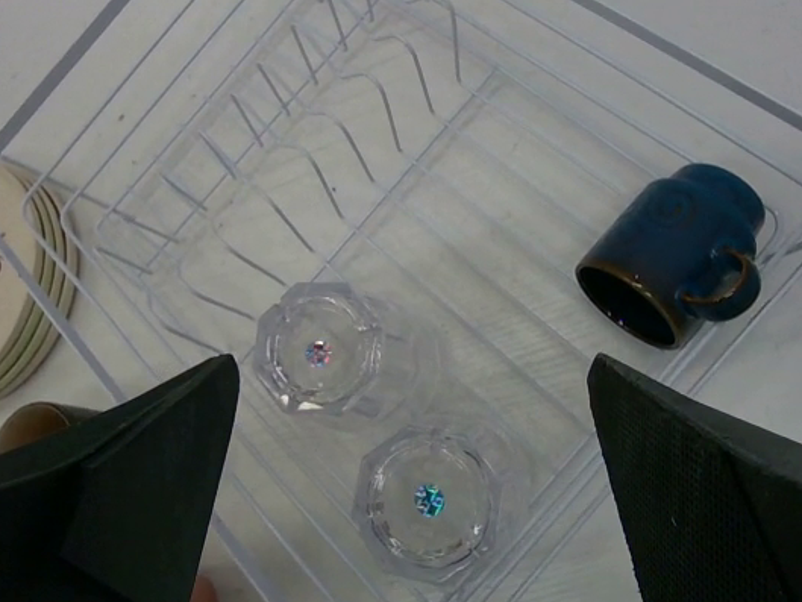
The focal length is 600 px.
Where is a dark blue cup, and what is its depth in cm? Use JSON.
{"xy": [669, 269], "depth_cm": 26.9}
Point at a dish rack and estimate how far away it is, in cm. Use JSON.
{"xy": [302, 99], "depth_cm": 45.0}
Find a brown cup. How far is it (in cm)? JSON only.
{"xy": [35, 420], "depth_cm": 37.3}
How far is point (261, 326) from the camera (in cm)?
29.0
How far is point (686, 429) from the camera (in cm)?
9.5
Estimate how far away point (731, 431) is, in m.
0.094
